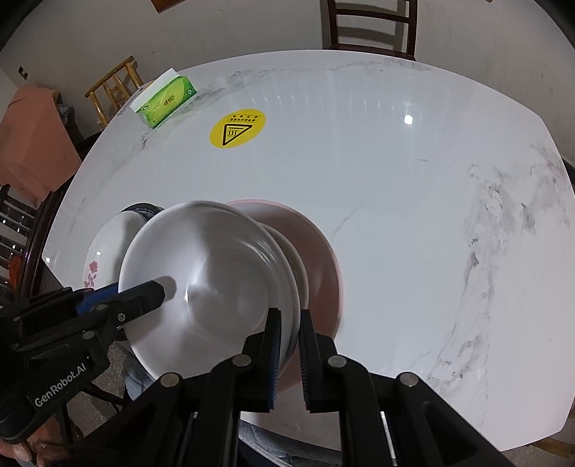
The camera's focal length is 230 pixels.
Of the two, the pink plate seen at (322, 256) and the spot at (133, 159), which is closest to the camera? Answer in JSON. Answer: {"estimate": "pink plate seen at (322, 256)"}
Of the two, the bowl seen at (208, 287) and the spot at (468, 183), which is closest to the camera? Answer in JSON. Answer: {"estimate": "bowl seen at (208, 287)"}
Of the two, the spot at (342, 371) and the spot at (375, 315), which is closest to the camera? Answer in JSON. Answer: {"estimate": "spot at (342, 371)"}
Of the two, the spot at (439, 167) and the spot at (313, 393), which is closest to the camera? Answer in JSON. Answer: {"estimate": "spot at (313, 393)"}
Guess how far the spot at (416, 296) is from the lens. Report lengths in centimetres. Answer in JSON. Answer: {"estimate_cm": 20.2}
